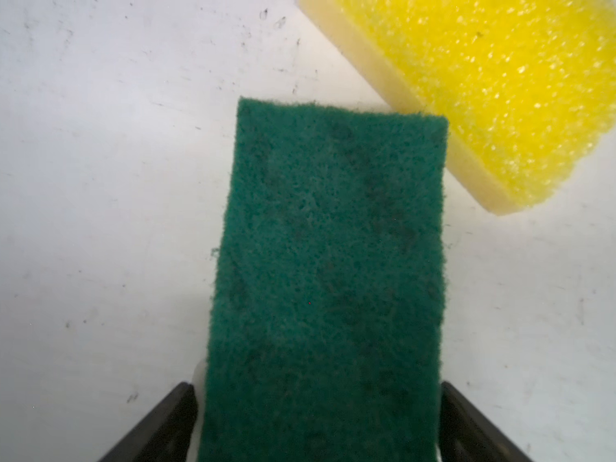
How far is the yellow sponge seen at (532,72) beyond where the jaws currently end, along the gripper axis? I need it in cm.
4.1 centimeters

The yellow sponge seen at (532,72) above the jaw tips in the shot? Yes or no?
Yes

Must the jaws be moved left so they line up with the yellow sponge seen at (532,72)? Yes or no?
No

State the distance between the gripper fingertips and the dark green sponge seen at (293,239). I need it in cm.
5.2 centimeters

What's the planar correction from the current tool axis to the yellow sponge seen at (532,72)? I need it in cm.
Right 7.3 centimeters, up 9.3 centimeters

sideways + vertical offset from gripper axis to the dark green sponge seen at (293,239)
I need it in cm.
Left 0.5 centimeters, up 5.1 centimeters

